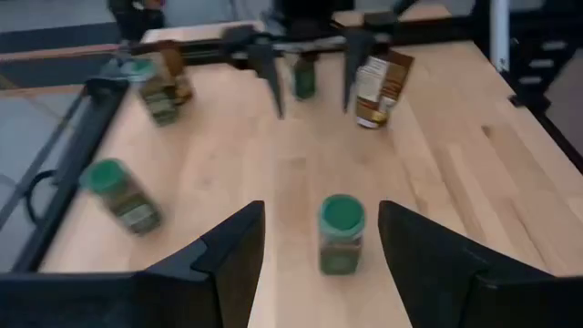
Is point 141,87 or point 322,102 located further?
point 322,102

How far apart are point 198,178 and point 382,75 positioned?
1.014 feet

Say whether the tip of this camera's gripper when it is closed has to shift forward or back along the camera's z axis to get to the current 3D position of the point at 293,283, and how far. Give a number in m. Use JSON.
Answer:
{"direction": "forward", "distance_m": 0.226}

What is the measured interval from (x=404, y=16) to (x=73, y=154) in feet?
2.398

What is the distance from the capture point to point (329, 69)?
1.934ft

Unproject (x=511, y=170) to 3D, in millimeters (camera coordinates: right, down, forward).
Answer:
(304, 5, 409)

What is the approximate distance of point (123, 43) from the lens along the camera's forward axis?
7.683 feet

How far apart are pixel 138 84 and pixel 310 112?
27.6 cm

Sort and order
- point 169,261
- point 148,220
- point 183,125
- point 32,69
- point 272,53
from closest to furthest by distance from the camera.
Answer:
1. point 169,261
2. point 272,53
3. point 148,220
4. point 183,125
5. point 32,69

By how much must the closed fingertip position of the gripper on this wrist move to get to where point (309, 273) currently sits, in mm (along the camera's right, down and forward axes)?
(8, 105, 232)

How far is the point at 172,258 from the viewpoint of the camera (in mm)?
65

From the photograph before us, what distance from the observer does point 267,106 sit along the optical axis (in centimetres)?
53.3

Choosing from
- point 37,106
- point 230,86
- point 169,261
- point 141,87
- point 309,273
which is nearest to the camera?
point 169,261

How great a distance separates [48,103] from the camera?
196.0 cm

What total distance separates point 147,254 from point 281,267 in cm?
17.1

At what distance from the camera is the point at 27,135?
1.781 metres

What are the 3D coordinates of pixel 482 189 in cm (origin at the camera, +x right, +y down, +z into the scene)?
(25.3, 3.1, 39.3)

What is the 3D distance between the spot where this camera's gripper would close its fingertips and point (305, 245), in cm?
26.6

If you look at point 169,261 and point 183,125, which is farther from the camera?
point 183,125

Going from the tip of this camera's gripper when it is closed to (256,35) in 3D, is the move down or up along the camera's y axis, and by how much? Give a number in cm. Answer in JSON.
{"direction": "up", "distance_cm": 15.8}

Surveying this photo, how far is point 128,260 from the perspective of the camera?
367mm

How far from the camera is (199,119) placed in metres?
0.523

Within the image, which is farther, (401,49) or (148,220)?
(401,49)

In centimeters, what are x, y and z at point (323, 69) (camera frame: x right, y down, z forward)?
(6.0, -19.5, 59.1)

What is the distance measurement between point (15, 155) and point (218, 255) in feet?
7.438

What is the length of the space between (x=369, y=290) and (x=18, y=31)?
3738mm

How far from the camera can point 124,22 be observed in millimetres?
2159
